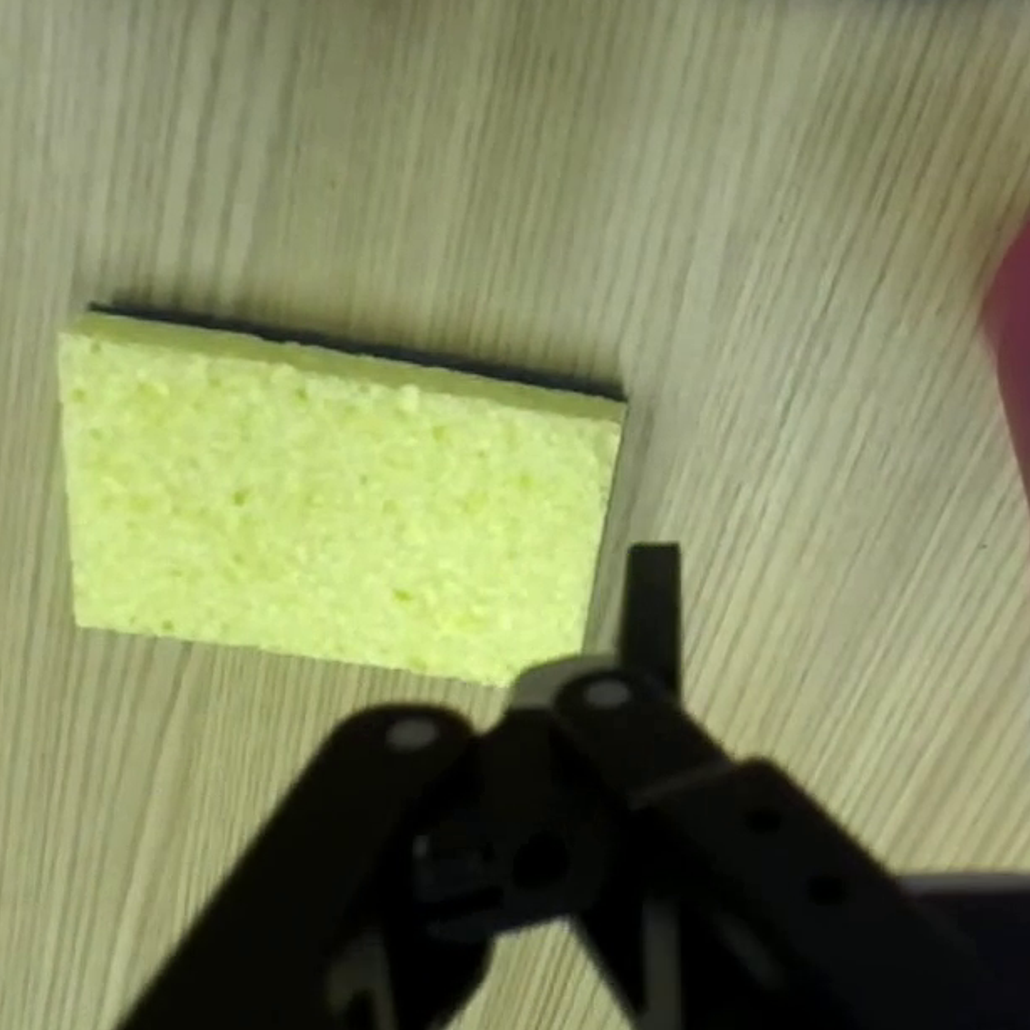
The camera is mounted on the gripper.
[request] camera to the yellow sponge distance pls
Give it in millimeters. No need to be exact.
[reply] 254
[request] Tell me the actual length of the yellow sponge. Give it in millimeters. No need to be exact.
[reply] 110
